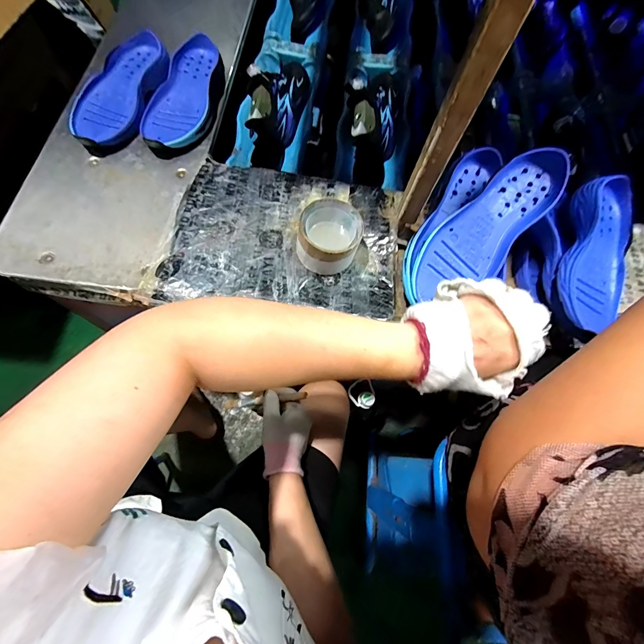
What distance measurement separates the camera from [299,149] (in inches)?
22.47

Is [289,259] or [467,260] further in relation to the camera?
[289,259]

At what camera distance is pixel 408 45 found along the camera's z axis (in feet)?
2.137

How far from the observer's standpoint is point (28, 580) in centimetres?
11.0

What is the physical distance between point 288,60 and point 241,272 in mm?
509

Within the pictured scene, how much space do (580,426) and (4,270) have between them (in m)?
0.584

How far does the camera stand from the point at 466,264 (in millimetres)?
378

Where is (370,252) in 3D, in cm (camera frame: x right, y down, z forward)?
(6.7, -9.7, 44.3)

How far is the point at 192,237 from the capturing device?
425 millimetres

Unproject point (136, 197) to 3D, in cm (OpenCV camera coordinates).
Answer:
(-25.9, -17.5, 44.7)

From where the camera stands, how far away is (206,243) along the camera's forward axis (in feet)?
1.391

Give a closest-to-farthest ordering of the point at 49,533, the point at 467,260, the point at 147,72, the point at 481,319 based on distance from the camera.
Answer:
the point at 49,533 → the point at 481,319 → the point at 467,260 → the point at 147,72

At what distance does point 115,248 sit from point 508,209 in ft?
1.596

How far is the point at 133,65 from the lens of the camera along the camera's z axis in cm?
49.3

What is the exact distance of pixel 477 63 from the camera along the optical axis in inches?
9.60

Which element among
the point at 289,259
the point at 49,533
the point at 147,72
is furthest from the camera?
the point at 147,72

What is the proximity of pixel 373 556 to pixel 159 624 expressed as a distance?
2.299 ft

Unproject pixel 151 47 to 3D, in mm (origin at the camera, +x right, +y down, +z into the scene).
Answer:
(-265, -426, 496)

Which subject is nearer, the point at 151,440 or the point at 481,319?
the point at 151,440

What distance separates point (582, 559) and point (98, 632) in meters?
0.239

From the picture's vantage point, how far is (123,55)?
0.494m

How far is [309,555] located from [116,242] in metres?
0.449

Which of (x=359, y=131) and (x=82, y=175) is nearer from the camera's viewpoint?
(x=82, y=175)
